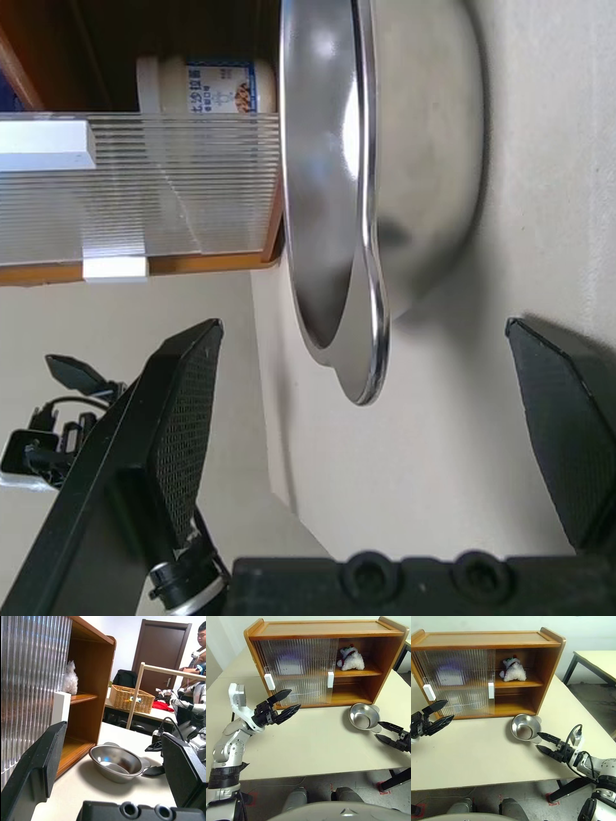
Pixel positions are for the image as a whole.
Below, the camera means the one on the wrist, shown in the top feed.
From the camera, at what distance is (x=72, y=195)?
1.205ft

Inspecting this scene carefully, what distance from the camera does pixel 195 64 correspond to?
0.406 meters

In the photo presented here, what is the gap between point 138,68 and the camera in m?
0.394

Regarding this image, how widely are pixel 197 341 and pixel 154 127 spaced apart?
26.9 centimetres

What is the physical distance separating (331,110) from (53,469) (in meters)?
0.383

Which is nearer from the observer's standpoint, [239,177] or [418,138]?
[418,138]

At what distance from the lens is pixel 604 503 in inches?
2.75

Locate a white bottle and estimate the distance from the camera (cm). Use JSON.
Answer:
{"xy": [206, 84], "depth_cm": 40.3}

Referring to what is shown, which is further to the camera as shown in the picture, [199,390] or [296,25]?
[296,25]

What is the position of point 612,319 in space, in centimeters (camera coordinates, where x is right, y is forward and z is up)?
(6.2, 10.1, -0.2)

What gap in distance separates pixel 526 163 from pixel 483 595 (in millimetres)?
103

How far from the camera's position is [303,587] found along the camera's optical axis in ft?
0.203

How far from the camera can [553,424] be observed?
84mm

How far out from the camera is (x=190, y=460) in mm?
85

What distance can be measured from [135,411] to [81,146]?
0.912 feet

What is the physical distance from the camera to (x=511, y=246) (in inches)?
5.31

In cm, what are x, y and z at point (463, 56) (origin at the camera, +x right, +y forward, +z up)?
(3.9, 12.4, 6.3)

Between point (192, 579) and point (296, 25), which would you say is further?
point (192, 579)
